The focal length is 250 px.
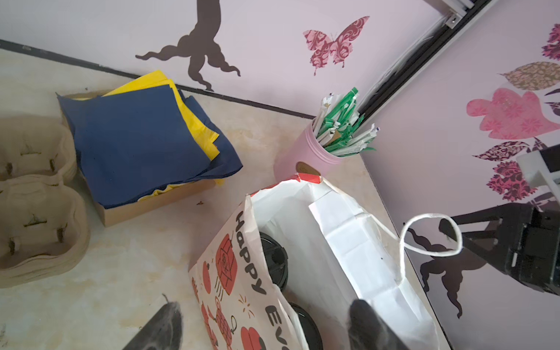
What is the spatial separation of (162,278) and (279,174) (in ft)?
1.066

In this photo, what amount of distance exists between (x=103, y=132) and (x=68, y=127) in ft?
0.149

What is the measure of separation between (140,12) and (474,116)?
0.821m

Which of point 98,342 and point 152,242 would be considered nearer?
point 98,342

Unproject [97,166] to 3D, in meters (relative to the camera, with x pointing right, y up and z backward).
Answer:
(-0.277, 0.013, -0.357)

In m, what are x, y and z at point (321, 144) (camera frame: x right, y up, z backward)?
(0.081, 0.057, -0.498)

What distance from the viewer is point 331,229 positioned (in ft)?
0.970

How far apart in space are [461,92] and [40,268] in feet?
3.012

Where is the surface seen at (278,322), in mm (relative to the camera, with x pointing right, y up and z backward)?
(-1, -102, -184)

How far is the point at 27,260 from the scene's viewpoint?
251mm

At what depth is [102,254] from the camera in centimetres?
34.7

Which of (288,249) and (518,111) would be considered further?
(518,111)

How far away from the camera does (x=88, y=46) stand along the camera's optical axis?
19.60 inches

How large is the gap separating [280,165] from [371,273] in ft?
1.154

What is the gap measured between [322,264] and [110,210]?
0.300 meters

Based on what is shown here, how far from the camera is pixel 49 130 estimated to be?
0.340 meters

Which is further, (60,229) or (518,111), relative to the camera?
(518,111)

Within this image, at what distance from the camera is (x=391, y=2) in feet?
2.095

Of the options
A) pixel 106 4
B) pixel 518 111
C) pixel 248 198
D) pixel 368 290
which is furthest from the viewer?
pixel 518 111

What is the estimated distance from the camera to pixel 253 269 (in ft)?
0.651

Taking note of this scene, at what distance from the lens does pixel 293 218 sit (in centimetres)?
33.3

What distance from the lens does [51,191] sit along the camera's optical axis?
299mm

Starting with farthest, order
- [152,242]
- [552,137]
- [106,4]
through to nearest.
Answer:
[552,137] → [106,4] → [152,242]
